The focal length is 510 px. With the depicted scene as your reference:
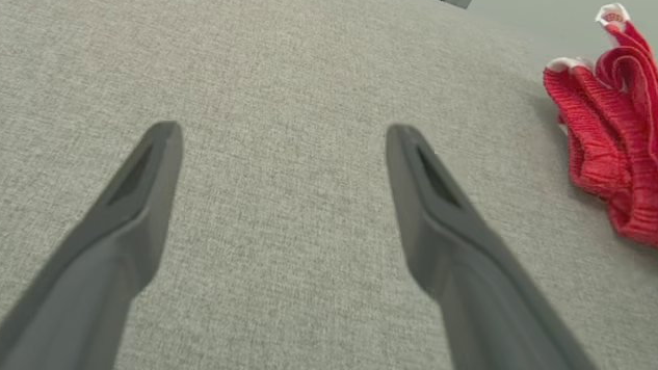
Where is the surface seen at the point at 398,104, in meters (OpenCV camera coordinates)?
(0.040, -0.047, 0.294)

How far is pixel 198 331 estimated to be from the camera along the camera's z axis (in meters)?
0.18

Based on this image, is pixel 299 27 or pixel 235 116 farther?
pixel 299 27

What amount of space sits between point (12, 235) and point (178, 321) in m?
0.07

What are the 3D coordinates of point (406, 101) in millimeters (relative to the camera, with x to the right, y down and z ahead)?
(45, -50, 298)

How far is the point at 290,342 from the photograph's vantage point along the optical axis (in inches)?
7.35

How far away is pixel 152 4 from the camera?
0.28 metres

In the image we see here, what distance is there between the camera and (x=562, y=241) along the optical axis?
266mm

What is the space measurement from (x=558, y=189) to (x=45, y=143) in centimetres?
26.0

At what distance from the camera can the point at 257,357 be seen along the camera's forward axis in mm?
180

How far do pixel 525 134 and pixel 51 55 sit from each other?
27.2 cm

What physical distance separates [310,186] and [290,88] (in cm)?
6.7

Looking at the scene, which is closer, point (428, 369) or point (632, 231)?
point (428, 369)

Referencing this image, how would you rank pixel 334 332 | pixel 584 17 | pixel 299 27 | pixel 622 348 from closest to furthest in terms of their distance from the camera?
pixel 334 332, pixel 622 348, pixel 299 27, pixel 584 17

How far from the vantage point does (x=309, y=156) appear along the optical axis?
0.24 meters

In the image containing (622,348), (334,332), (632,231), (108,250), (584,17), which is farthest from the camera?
(584,17)

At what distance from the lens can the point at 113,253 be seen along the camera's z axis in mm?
73

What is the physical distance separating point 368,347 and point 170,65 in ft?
0.53

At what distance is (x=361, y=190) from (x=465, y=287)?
163mm

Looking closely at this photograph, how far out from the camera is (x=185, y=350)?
6.77 inches

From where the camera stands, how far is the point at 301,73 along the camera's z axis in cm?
28.1

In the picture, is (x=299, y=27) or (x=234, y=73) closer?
(x=234, y=73)

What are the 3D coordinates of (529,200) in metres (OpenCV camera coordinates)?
(0.103, 0.006, 0.278)
